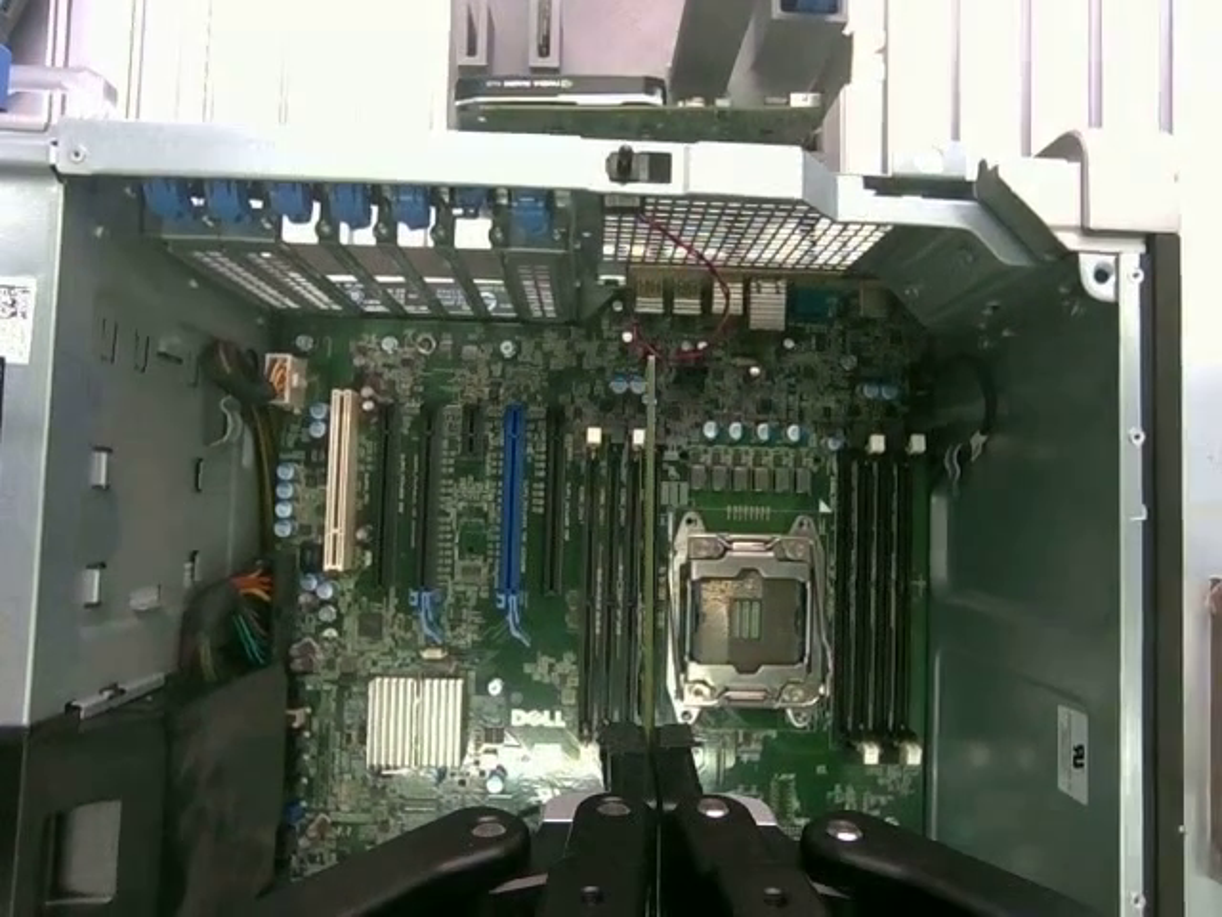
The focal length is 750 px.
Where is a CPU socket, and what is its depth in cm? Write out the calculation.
Pixel: (749, 639)
Opposite edges: (747, 533), (747, 705)
Span in pixels = 705 - 533 = 172 px
True span: about 8.3 cm
Depth = focal length * true span / span in pixels = 750 * 8.3 / 172 = 36.2 cm
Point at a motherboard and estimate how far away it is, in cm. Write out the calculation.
Pixel: (520, 501)
Opposite edges: (299, 596), (923, 554)
Span in pixels = sqrt((923 - 299)^2 + (596 - 554)^2) = 625 px
True span: about 30.3 cm
Depth = focal length * true span / span in pixels = 750 * 30.3 / 625 = 36.4 cm
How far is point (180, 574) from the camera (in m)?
0.295
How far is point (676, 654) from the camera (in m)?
0.362
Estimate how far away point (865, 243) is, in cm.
30.5
